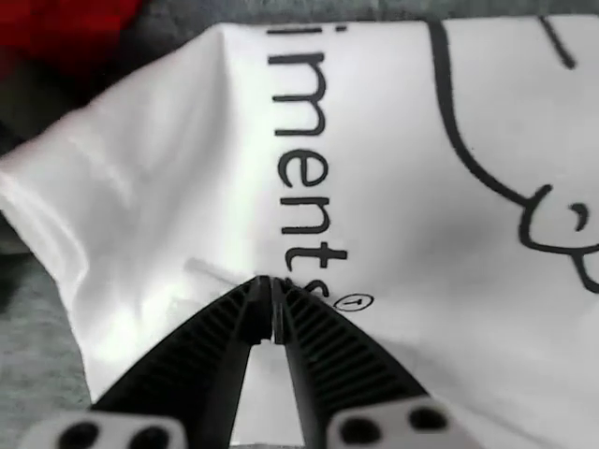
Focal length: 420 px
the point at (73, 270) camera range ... 0.142 metres.
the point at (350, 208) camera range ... 0.145 metres.
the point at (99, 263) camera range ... 0.145 metres.
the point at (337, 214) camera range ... 0.146 metres.
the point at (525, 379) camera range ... 0.164 metres.
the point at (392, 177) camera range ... 0.140 metres.
